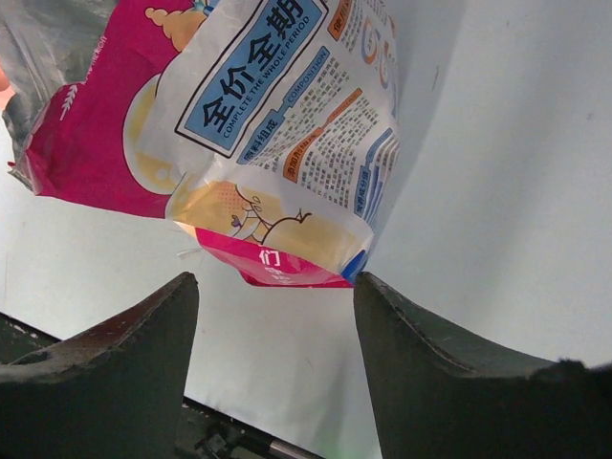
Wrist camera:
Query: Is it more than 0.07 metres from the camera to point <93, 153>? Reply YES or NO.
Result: YES
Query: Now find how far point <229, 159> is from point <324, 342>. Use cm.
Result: 26.1
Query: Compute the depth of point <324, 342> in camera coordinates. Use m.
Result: 0.408
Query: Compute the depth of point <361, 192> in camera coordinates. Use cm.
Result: 29.0
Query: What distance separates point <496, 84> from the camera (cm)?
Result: 40.8
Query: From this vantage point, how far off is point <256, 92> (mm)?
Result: 186
